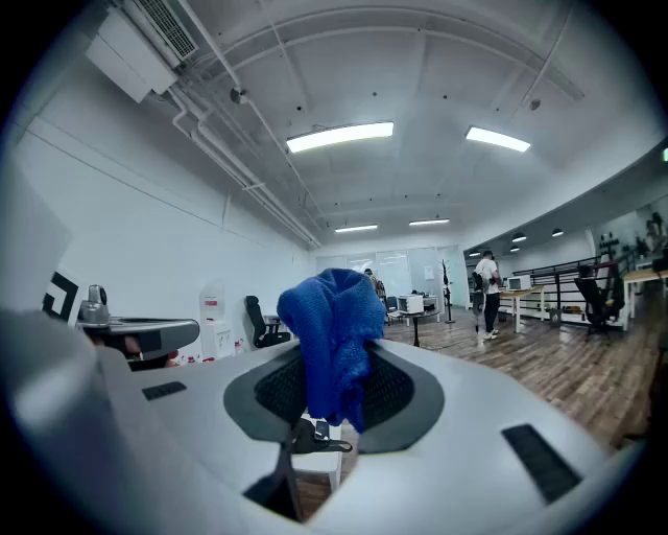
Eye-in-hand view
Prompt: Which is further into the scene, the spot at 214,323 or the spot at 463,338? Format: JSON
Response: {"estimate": "spot at 463,338"}

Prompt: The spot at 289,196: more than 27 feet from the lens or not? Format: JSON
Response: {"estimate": false}

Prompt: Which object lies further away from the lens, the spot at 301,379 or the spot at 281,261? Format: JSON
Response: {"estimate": "spot at 281,261"}

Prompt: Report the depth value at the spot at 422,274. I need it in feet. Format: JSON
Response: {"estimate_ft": 17.6}

